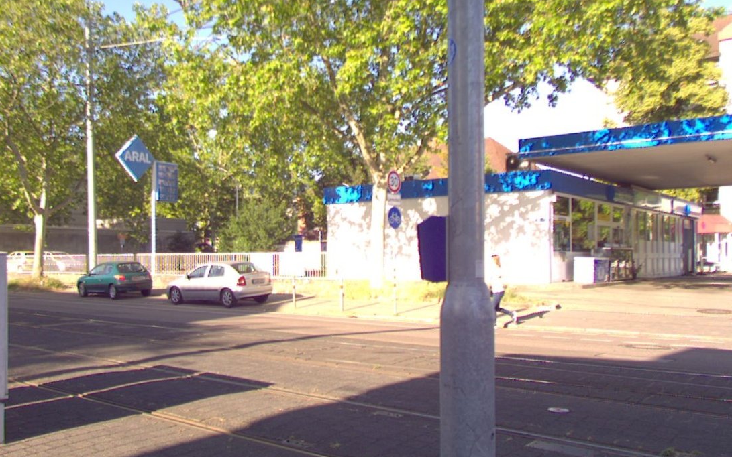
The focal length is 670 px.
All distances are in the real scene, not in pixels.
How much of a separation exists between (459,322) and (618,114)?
44.9 m

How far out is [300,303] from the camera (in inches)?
837

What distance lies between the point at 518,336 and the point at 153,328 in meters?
7.03

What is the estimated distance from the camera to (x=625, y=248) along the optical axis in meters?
27.7

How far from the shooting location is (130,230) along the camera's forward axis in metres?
49.7

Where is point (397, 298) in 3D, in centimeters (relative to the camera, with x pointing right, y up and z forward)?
(92, -210, 2076)

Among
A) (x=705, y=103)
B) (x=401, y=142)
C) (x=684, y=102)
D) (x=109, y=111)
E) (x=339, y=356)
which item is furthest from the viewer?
(x=684, y=102)

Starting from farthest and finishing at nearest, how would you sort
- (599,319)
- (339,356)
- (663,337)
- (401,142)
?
(401,142) → (599,319) → (663,337) → (339,356)

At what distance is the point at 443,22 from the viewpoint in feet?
6.28

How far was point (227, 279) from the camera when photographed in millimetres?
20880

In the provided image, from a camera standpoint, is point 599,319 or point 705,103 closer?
point 599,319

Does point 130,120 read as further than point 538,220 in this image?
Yes

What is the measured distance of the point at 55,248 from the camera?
46.9 metres

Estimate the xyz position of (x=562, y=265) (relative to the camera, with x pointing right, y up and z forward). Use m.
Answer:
(6.81, -1.28, 24.49)

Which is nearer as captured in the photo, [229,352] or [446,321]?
[229,352]

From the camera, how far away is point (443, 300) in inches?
780

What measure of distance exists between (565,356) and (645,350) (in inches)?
74.6

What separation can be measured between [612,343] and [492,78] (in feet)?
35.7

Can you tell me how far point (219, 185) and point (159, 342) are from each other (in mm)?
47202

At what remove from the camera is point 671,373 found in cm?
808

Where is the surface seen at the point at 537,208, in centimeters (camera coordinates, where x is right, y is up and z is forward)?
(580, 64, 2386)

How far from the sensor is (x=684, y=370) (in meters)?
8.28

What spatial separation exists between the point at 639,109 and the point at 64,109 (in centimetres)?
4007
